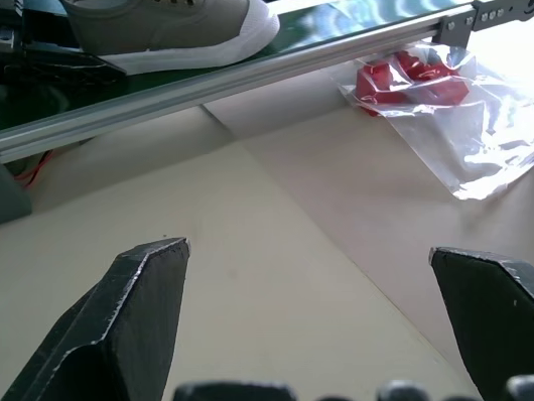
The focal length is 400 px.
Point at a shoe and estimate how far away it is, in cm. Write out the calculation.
Location: (143, 32)
Edge pixels: (75, 33), (276, 33)
Apparent size = 276 − 75 = 201 px
Actual size ≈ 16.1 cm
Depth = focal length × actual size ÷ apparent size = 400 × 16.1 ÷ 201 = 32.0 cm
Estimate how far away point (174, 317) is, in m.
0.092
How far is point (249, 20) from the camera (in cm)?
32.9
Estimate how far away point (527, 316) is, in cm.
6.7
